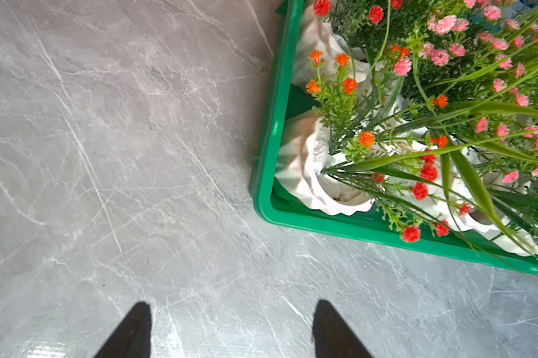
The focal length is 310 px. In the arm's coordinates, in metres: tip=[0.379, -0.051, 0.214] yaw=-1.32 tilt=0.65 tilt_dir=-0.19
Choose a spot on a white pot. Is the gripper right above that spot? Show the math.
White pot: at (302, 160)
Going straight down, the gripper lands at: (168, 228)
Gap right in the picture ~ 0.097 m
Gap up in the picture ~ 0.057 m
Picture right, in the arm's axes = (cos(yaw), sin(yaw)) = (cos(-1.32), sin(-1.32)) = (0.248, -0.969)
Picture up, in the arm's axes = (-sin(yaw), cos(yaw)) = (0.969, 0.248)
Move = gap right * picture right + gap up * picture up = 0.097 * (0.248, -0.969) + 0.057 * (0.969, 0.248) = (0.079, -0.080) m
New position = tip + move = (0.379, -0.051) + (0.079, -0.080) = (0.458, -0.131) m
Distance to move = sqrt(0.079**2 + (-0.080)**2) = 0.112 m
Lined up (within 0.02 m)? 0.112 >= 0.02, so no
